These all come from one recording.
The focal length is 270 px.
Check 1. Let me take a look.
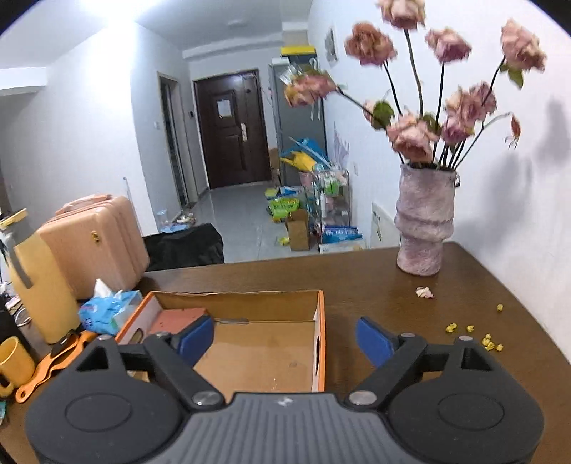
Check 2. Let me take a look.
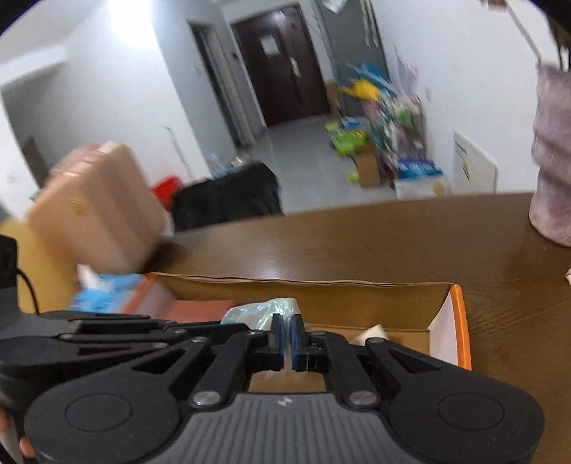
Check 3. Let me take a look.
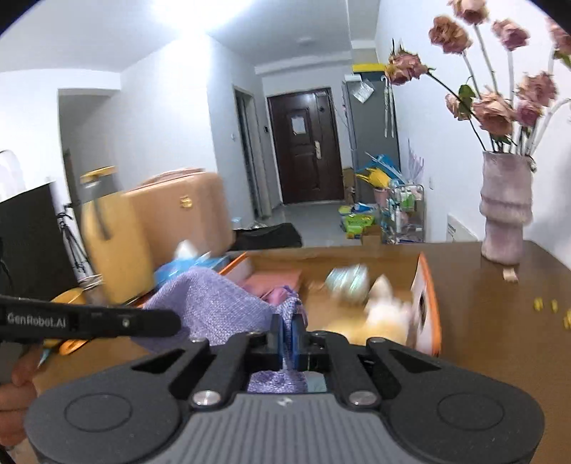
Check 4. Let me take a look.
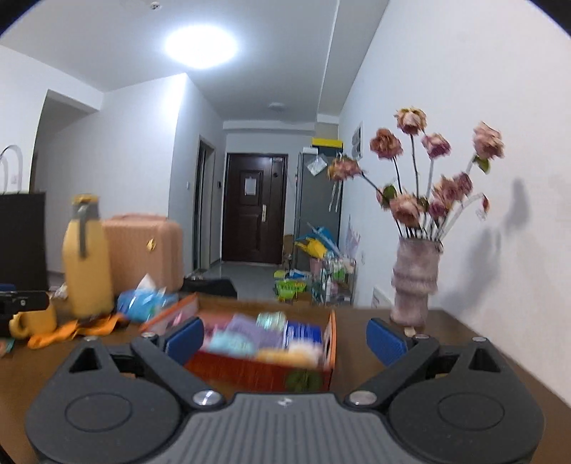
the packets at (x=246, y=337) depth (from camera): 48.8 cm
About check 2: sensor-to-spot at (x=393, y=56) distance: 160.5 cm
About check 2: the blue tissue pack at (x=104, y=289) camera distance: 32.3 cm
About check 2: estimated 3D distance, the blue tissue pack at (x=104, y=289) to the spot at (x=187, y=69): 293.1 cm
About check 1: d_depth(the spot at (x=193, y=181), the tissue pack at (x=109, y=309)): 357.9 cm
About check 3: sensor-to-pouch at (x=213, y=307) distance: 17.9 cm
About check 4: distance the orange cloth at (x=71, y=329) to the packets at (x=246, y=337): 42.4 cm
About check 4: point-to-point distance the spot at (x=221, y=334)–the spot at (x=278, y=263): 464.7 cm
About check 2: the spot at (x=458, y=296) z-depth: 17.0 cm
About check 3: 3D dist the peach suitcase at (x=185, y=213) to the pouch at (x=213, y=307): 47.0 cm
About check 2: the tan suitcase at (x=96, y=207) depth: 33.8 cm
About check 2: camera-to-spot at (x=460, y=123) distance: 89.6 cm
